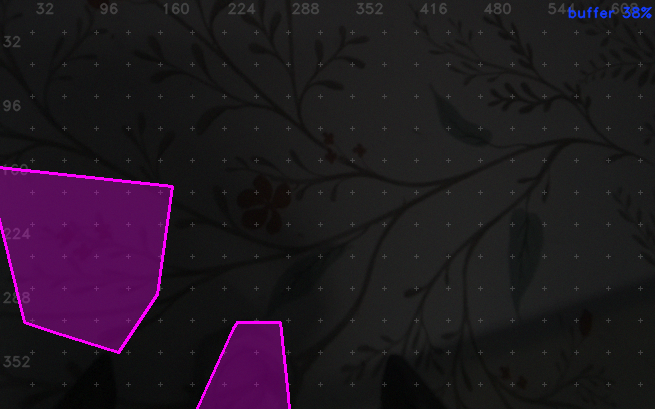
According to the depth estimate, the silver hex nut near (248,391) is 111 mm from the camera.
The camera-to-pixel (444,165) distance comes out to 144 mm.
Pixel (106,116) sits 98 mm from the camera.
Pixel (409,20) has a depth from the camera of 143 mm.
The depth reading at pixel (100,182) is 97 mm.
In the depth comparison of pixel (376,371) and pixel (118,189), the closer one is pixel (118,189).
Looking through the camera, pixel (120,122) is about 100 mm away.
